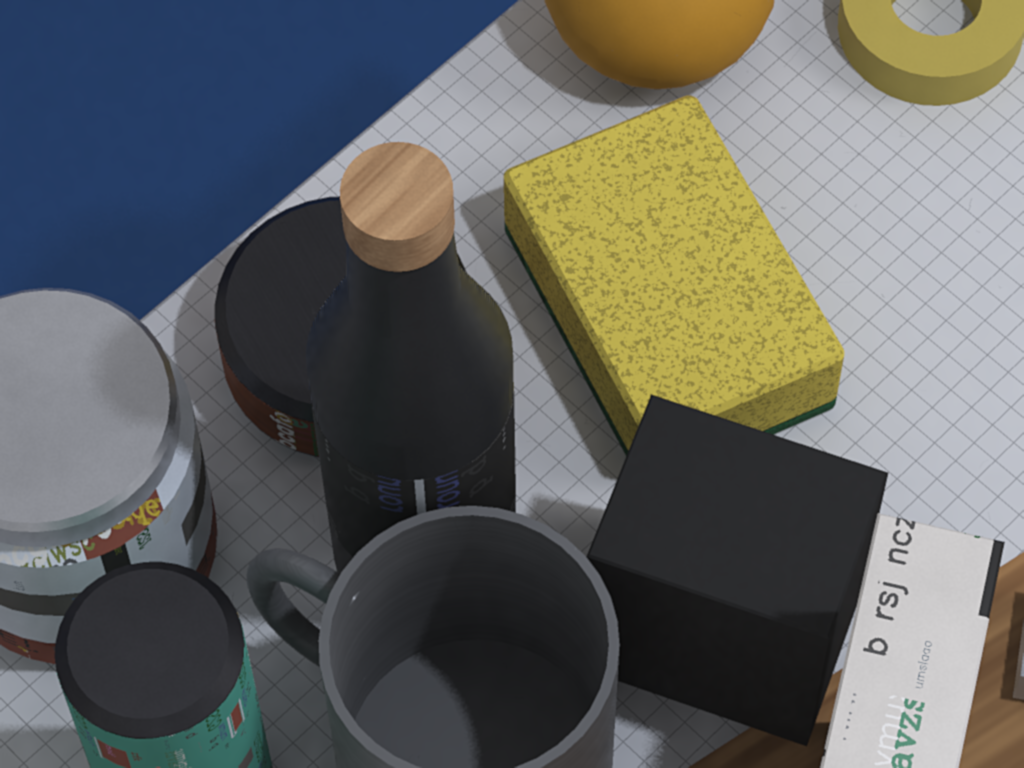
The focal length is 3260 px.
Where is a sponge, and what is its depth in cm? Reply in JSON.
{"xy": [670, 276], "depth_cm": 106.6}
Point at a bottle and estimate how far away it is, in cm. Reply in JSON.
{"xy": [407, 360], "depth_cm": 90.5}
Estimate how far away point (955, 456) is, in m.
1.078
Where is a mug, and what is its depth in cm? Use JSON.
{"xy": [456, 644], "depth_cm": 104.5}
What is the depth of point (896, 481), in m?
1.074
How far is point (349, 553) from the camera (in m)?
1.020
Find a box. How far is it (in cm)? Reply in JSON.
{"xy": [734, 566], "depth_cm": 96.1}
